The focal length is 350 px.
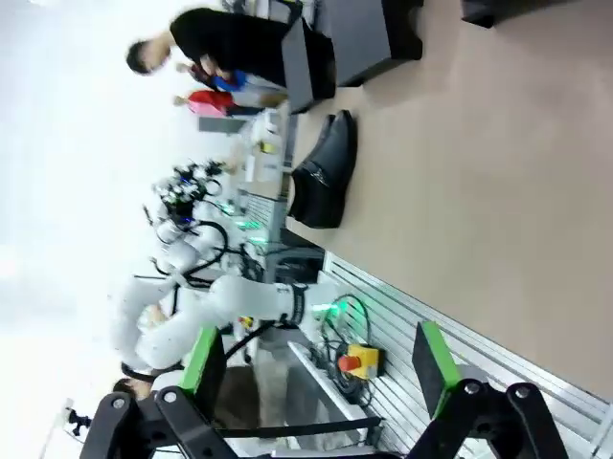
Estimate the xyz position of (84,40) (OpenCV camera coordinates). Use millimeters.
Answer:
(-3236, -2848, 3730)

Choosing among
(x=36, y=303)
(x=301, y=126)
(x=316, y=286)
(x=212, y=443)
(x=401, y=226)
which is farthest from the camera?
(x=36, y=303)

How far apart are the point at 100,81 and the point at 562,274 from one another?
5.33 metres

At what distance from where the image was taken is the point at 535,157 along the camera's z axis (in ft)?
1.01

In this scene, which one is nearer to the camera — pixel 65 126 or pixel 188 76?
pixel 65 126

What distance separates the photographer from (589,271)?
0.787ft

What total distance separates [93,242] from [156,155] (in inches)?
58.42

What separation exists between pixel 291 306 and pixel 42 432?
2.84 metres

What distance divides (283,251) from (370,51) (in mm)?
1577

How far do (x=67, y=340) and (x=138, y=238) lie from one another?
1.75 metres

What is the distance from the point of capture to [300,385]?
1114mm

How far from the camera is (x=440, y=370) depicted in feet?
0.33

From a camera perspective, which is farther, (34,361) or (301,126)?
(34,361)

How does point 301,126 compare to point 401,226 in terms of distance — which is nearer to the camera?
point 401,226

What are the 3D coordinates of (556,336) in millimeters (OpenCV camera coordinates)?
(240, 97, 266)

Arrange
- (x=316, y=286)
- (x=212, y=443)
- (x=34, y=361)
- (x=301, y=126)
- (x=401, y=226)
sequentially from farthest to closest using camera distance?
(x=34, y=361)
(x=301, y=126)
(x=316, y=286)
(x=401, y=226)
(x=212, y=443)

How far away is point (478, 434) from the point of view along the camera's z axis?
0.290ft

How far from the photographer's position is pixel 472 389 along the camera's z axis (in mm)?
91

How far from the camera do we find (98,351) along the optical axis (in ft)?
11.78

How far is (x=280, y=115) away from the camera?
1953 mm

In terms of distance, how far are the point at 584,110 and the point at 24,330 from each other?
223.58 inches

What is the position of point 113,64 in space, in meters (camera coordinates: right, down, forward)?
(-2.764, -2.451, 3.990)

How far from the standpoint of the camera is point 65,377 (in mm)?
2853
